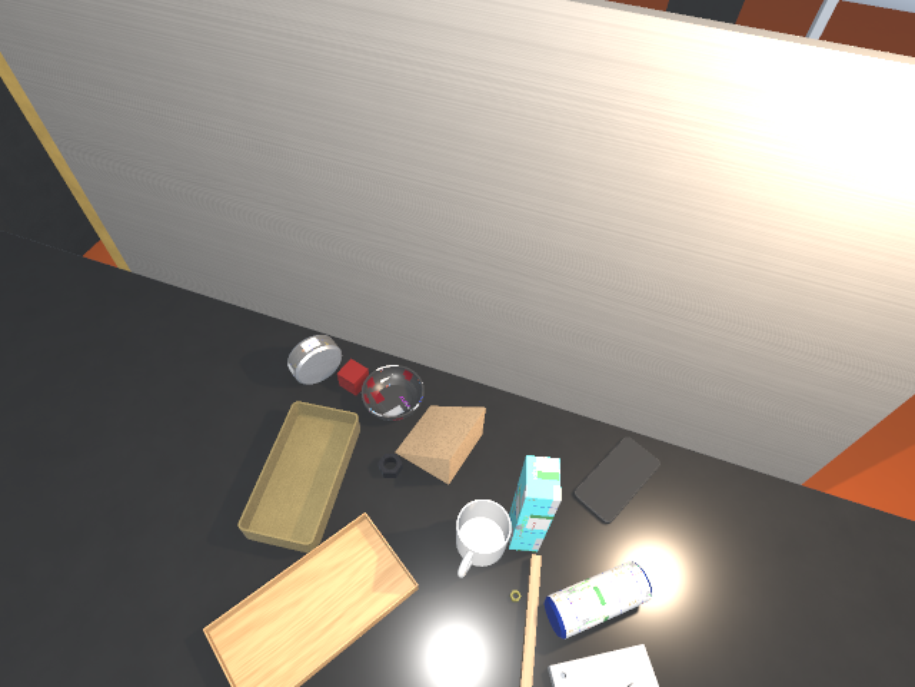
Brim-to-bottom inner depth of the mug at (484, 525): 0.059 m
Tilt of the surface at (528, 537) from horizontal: 90°
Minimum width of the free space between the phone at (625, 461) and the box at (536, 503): 0.065 m
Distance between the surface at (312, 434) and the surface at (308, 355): 0.125 m
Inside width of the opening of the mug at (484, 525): 0.069 m
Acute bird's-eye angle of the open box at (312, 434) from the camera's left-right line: 78°
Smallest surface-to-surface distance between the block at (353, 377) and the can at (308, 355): 0.015 m
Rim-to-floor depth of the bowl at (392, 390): 0.027 m
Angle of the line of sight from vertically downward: 37°
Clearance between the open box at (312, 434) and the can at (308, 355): 0.040 m
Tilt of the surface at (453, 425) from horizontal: 40°
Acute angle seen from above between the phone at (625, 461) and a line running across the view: 45°
